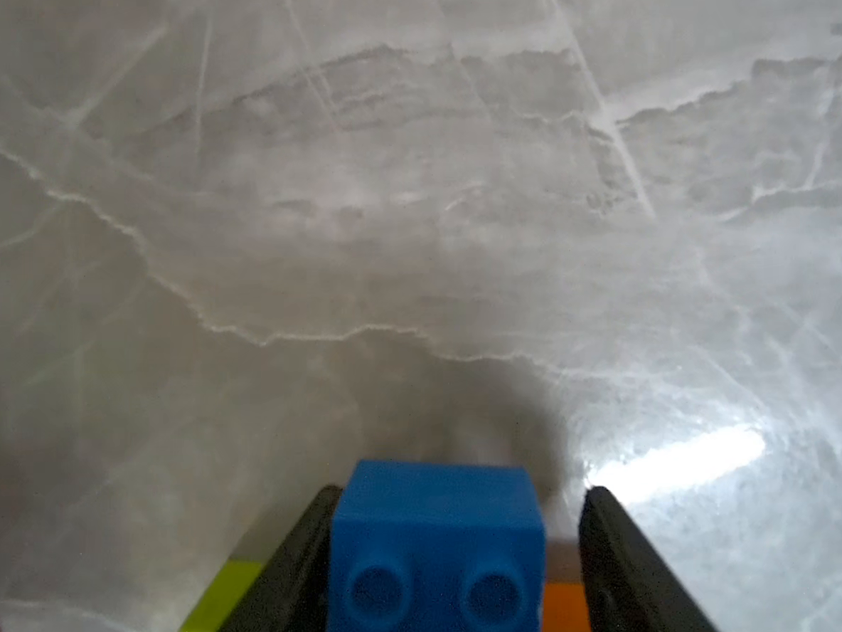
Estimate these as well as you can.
Increasing the gripper's distance from the orange plastic brick seen at (562, 623) requires a lateral move to the left.
The blue studded plastic brick seen at (438, 534) reaches the orange plastic brick seen at (562, 623) after moving, by the camera's directions, 24 mm right, 34 mm down and 29 mm forward.
